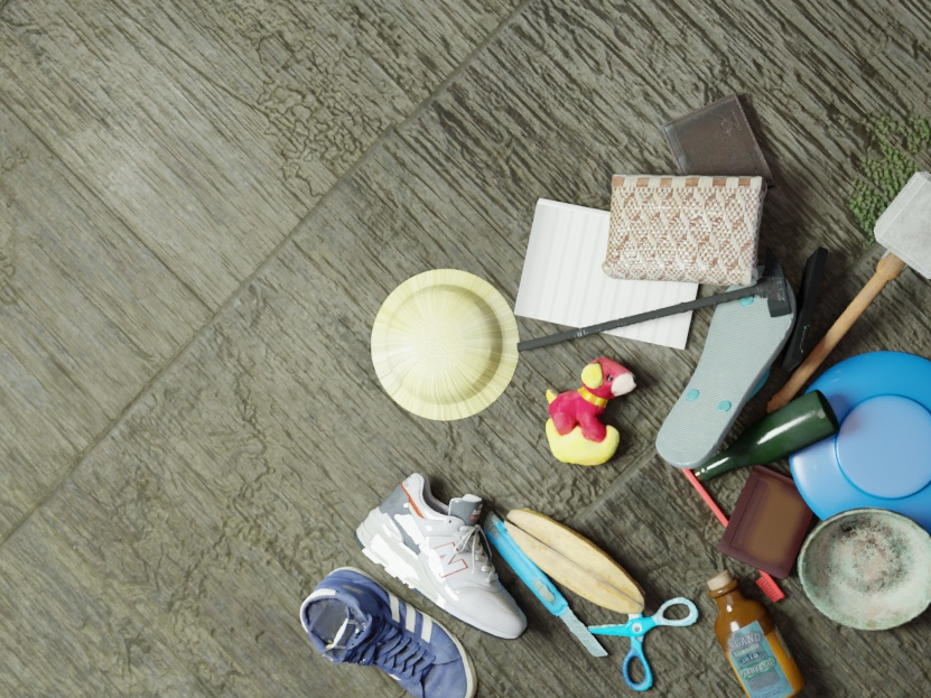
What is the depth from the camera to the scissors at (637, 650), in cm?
122.8
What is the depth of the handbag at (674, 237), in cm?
118.3
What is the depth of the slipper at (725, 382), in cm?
116.8
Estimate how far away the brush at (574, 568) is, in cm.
121.9
